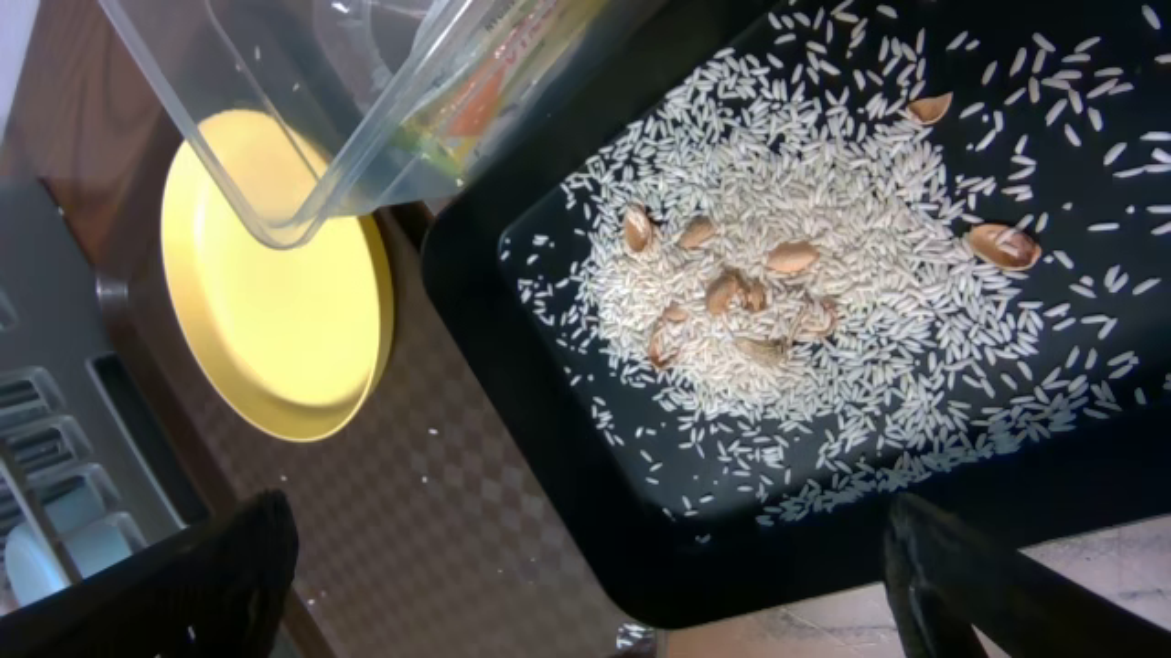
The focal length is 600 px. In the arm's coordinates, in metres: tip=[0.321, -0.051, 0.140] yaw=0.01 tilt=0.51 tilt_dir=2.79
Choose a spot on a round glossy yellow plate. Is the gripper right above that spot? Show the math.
Round glossy yellow plate: at (286, 311)
Where the gripper would land: (763, 332)
Gap right in the image ≈ -0.275 m
Gap up in the image ≈ -0.023 m, after correcting for the viewing angle (in raw pixels, the point is above the landing spot)
Image right, in the arm's axes = (cos(yaw), sin(yaw)) = (cos(0.01), sin(0.01)) = (1.000, 0.010)
Image up, in the arm's axes = (-sin(yaw), cos(yaw)) = (-0.010, 1.000)
Move = gap right × image right + gap up × image up = -0.275 × (1.000, 0.010) + (-0.023) × (-0.010, 1.000) = (-0.275, -0.026) m
Goal = tip + move = (0.321, -0.051) + (-0.275, -0.026) = (0.046, -0.077) m
Length of the move = √((-0.275)² + (-0.026)²) = 0.276 m
Lined up (within 0.02 m)? 0.276 ≥ 0.02, so no
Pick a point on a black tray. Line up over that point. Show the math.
Black tray: at (1074, 485)
Where the gripper would land: (763, 332)
Gap right in the image ≈ 0.096 m
Gap up in the image ≈ -0.032 m
Image right, in the arm's axes = (cos(yaw), sin(yaw)) = (cos(0.01), sin(0.01)) = (1.000, 0.010)
Image up, in the arm's axes = (-sin(yaw), cos(yaw)) = (-0.010, 1.000)
Move = gap right × image right + gap up × image up = 0.096 × (1.000, 0.010) + (-0.032) × (-0.010, 1.000) = (0.096, -0.031) m
Goal = tip + move = (0.321, -0.051) + (0.096, -0.031) = (0.417, -0.082) m
Length of the move = √(0.096² + (-0.031)²) = 0.101 m
Already lined up (within 0.02 m)? 0.101 ≥ 0.02, so no
